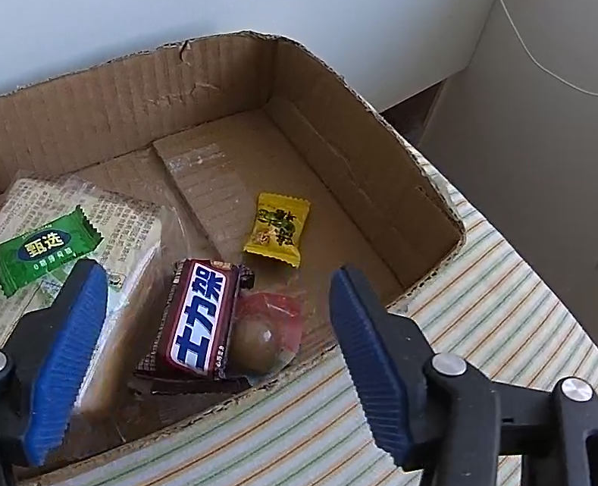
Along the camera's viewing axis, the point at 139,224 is 0.188 metres out.
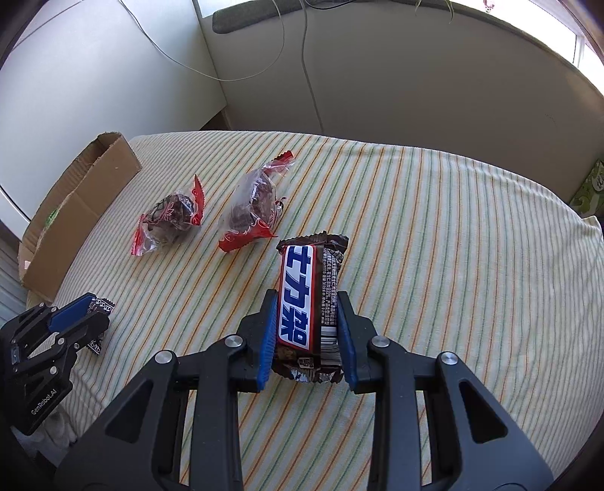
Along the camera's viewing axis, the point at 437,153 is 0.190 metres out.
